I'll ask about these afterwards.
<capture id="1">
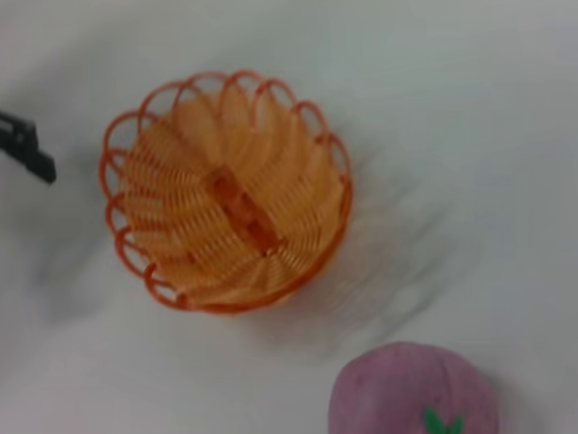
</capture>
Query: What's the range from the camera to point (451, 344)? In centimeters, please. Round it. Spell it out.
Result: twenty-seven centimetres
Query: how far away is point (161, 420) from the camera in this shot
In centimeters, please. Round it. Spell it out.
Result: thirty centimetres
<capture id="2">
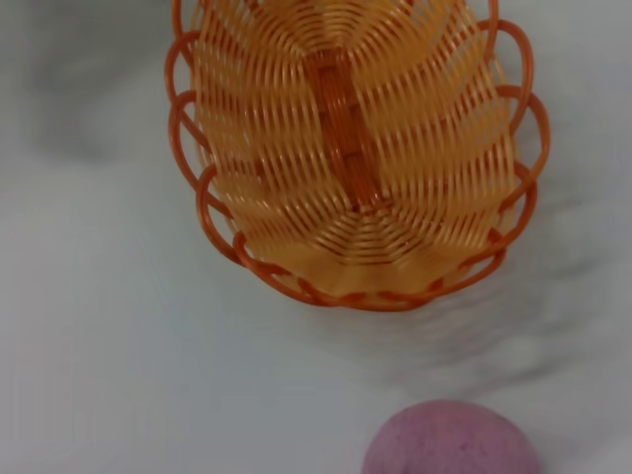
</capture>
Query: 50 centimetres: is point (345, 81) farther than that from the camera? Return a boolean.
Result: false
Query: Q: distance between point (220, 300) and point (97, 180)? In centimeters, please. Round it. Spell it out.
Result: eight centimetres
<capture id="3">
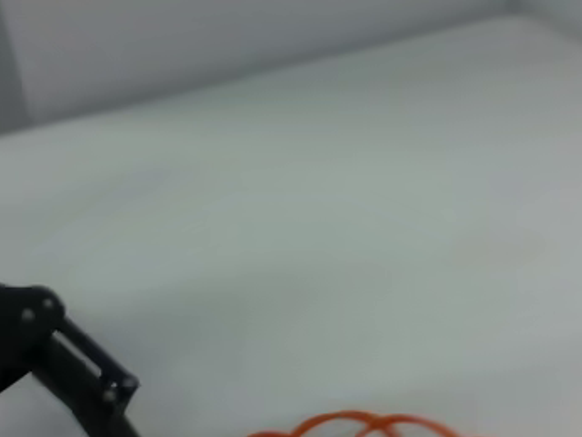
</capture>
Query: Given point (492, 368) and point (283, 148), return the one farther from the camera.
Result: point (283, 148)
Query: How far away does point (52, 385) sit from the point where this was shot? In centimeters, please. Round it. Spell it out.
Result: thirty-five centimetres
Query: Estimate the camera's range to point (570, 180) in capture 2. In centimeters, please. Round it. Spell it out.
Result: twenty-four centimetres
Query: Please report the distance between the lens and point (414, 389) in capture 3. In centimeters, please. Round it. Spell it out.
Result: forty-three centimetres
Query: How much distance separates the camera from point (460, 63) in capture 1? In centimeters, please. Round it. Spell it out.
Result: thirty-six centimetres
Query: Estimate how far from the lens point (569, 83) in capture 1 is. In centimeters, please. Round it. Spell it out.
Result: thirty-two centimetres
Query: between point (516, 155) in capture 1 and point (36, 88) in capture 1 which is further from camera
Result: point (36, 88) in capture 1
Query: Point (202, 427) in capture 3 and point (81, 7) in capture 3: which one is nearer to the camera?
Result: point (202, 427) in capture 3
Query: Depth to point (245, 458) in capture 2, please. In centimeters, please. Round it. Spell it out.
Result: twenty centimetres
